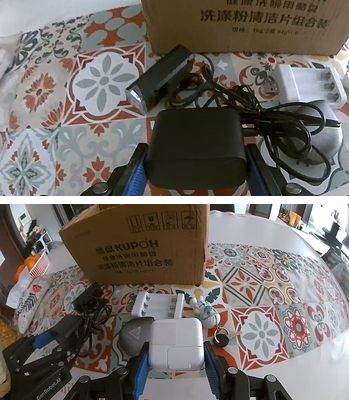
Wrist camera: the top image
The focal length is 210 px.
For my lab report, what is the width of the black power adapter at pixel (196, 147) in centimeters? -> approximately 4.8cm
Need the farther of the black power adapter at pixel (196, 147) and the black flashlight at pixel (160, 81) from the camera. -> the black flashlight
